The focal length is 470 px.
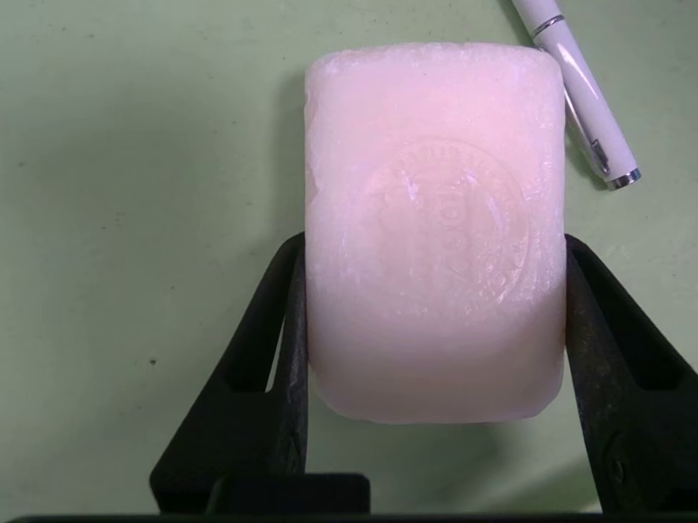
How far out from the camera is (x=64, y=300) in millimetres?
137

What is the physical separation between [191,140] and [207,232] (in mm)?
26

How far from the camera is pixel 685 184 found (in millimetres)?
125

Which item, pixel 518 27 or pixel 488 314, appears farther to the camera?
pixel 518 27

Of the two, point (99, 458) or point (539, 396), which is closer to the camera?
point (539, 396)

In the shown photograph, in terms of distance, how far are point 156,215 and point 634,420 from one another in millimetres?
123

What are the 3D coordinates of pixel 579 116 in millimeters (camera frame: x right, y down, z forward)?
(62, -39, 121)

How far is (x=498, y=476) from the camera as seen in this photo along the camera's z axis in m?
0.13

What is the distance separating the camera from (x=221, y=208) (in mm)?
133

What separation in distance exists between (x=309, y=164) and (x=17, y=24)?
0.318 feet

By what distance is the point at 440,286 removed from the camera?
0.10 m

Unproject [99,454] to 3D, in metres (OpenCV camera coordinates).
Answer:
(-0.070, 0.055, 0.139)

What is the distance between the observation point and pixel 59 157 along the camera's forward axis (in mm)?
135

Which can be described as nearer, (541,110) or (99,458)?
(541,110)

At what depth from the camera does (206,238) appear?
0.13 m

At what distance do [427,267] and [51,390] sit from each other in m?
0.11

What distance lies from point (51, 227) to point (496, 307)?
0.12 meters

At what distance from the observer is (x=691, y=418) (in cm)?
6.6

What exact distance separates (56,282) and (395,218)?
0.10 metres

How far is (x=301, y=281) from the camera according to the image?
10.5cm

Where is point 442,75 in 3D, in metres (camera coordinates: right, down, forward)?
(0.020, -0.039, 0.097)
